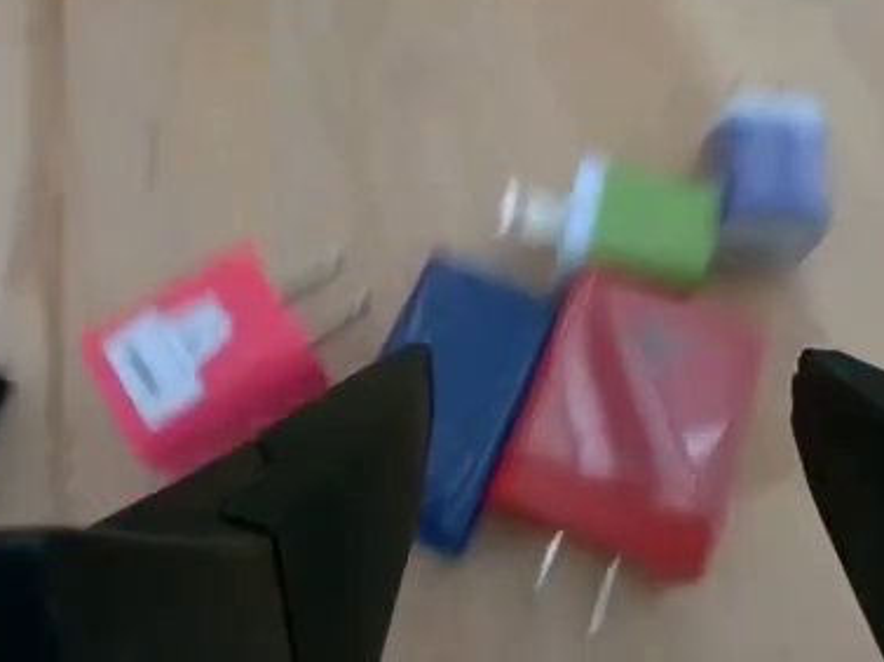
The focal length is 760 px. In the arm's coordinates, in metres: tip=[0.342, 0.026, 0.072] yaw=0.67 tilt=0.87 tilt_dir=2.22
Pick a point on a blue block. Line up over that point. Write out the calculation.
Blue block: at (474, 393)
Going straight down, the gripper lands at: (584, 452)
Offset right in the picture ≈ -0.023 m
Offset up in the picture ≈ 0.014 m
Picture right, in the arm's axes = (cos(yaw), sin(yaw)) = (cos(0.67), sin(0.67)) = (0.784, 0.621)
Picture up, in the arm's axes = (-sin(yaw), cos(yaw)) = (-0.621, 0.784)
Move = offset right · picture right + offset up · picture up = -0.023 · (0.784, 0.621) + 0.014 · (-0.621, 0.784) = (-0.027, -0.003) m
New position = tip + move = (0.342, 0.026) + (-0.027, -0.003) = (0.315, 0.023) m
Length of the move = √((-0.027)² + (-0.003)²) = 0.027 m
Lined up before moving (within 0.02 m)? 0.027 ≥ 0.02, so no
